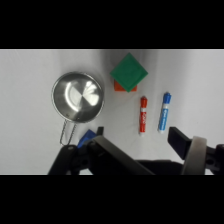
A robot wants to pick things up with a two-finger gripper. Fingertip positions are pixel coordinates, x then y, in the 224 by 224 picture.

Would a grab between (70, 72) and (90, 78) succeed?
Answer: No

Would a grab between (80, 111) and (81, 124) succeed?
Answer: Yes

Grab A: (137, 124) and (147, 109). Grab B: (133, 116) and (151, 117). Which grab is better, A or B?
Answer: B

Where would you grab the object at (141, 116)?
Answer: [[136, 117], [148, 117]]

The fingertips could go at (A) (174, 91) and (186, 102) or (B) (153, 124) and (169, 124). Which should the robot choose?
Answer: B

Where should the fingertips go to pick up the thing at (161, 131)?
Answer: [[157, 113], [169, 113]]

